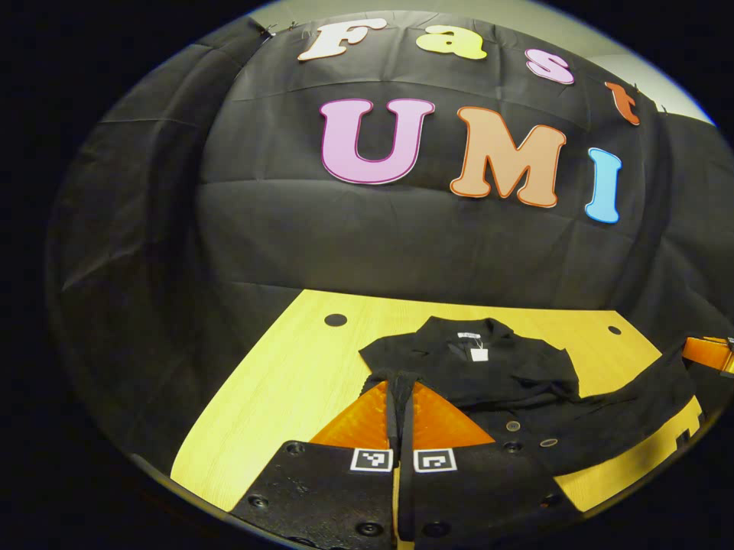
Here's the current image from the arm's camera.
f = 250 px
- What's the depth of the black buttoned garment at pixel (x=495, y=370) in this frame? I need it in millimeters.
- Somewhere near 346 mm.
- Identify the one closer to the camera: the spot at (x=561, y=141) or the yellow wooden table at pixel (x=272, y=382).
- The yellow wooden table at pixel (x=272, y=382) is closer to the camera.
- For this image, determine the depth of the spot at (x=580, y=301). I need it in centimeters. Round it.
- Around 57 cm.
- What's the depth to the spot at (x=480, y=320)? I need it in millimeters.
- About 519 mm.
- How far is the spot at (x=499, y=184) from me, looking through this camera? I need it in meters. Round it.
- That's 0.52 m.
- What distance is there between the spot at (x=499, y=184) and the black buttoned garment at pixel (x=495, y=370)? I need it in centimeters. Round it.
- Roughly 50 cm.
